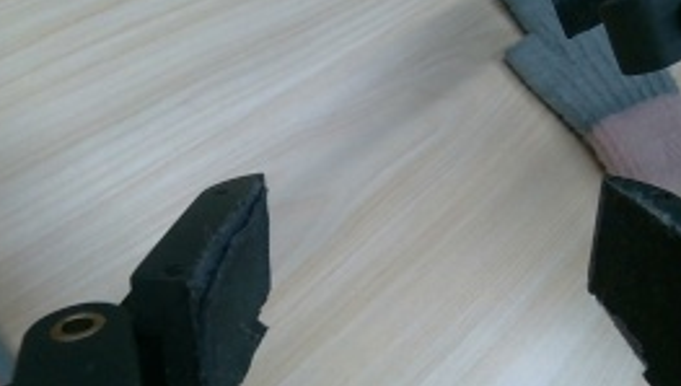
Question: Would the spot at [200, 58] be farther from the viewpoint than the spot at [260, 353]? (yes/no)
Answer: yes

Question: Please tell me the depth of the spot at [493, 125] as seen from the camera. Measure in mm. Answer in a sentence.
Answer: The spot at [493, 125] appears at a camera distance of 297 millimetres.

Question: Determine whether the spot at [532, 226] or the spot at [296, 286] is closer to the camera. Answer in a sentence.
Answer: Between the spot at [532, 226] and the spot at [296, 286], the one closer to the camera is the spot at [296, 286].

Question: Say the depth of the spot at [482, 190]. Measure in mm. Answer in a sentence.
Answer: The spot at [482, 190] has a depth from the camera of 280 millimetres.

